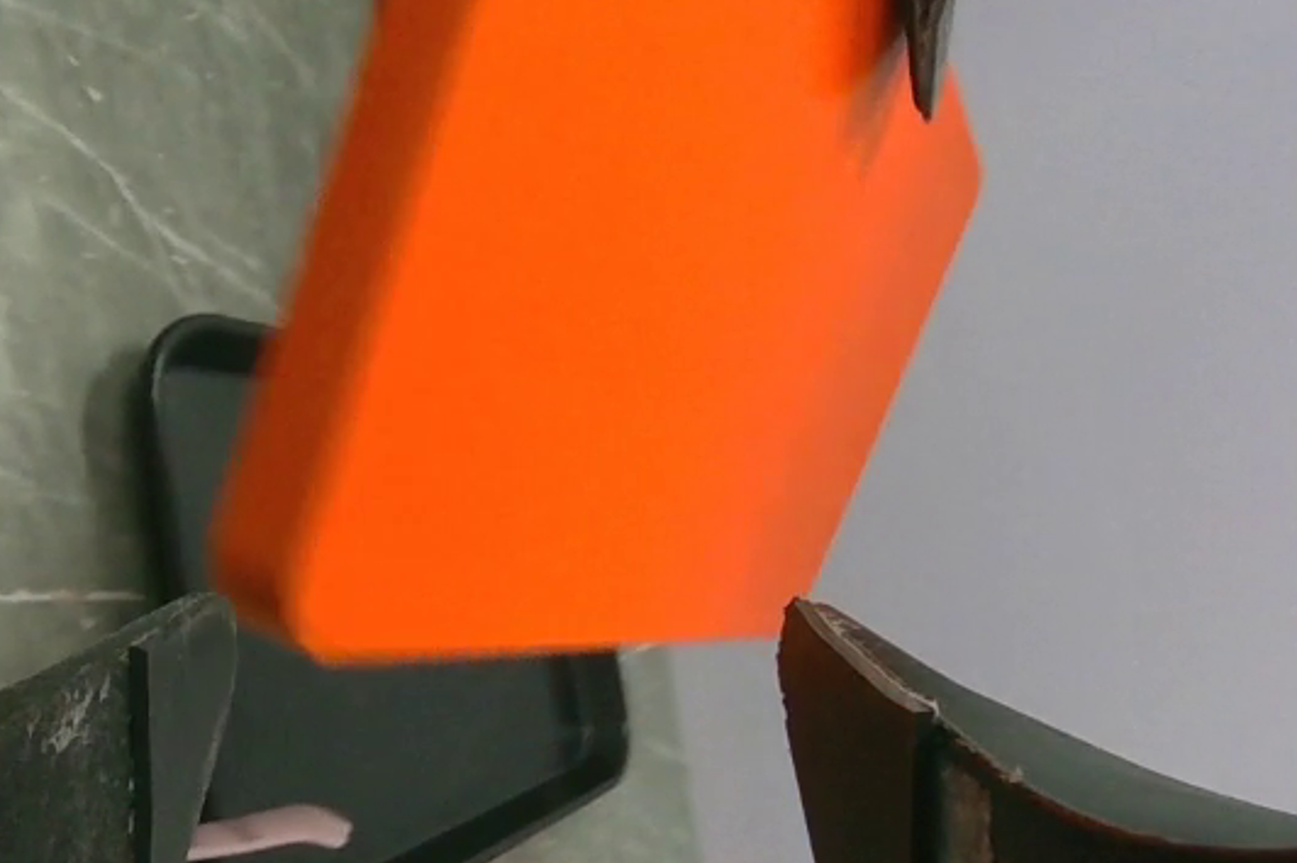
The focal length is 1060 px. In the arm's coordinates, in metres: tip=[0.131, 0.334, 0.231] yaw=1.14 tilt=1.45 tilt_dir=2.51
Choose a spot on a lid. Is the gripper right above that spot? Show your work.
Lid: pixel (593, 276)
Going straight down, the gripper lands at: (341, 658)
Gap right in the picture ≈ 0.022 m
Gap up in the picture ≈ 0.075 m
Picture right, in the arm's axes = (cos(yaw), sin(yaw)) = (cos(1.14), sin(1.14)) = (0.418, 0.909)
Picture up, in the arm's axes = (-sin(yaw), cos(yaw)) = (-0.909, 0.418)
Move = gap right * picture right + gap up * picture up = 0.022 * (0.418, 0.909) + 0.075 * (-0.909, 0.418) = (-0.059, 0.051) m
New position = tip + move = (0.131, 0.334) + (-0.059, 0.051) = (0.072, 0.385) m
Length of the move = sqrt((-0.059)^2 + 0.051^2) = 0.078 m
Lined up (within 0.02 m)? 0.078 >= 0.02, so no
